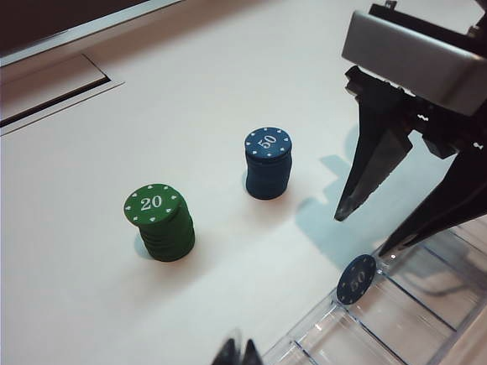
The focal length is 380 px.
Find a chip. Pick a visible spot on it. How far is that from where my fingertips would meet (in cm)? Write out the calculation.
Where the fingertips would meet: at (238, 355), depth ≈ 9.5 cm
Chip: at (357, 279), depth ≈ 25.7 cm
Ahead = object depth − fingertip depth = 25.7 − 9.5 = 16.2 cm
Right of the fingertips ≈ 6.4 cm
Down from the fingertips ≈ 1.4 cm
Straight-line distance = √(ahead² + right² + down²) = √(16.2² + 6.4² + 1.4²) = 17.5 cm
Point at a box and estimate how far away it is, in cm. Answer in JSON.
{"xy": [420, 336], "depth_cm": 25.3}
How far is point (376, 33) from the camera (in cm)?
16.6
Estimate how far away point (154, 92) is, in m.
0.45
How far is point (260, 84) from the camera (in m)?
0.46
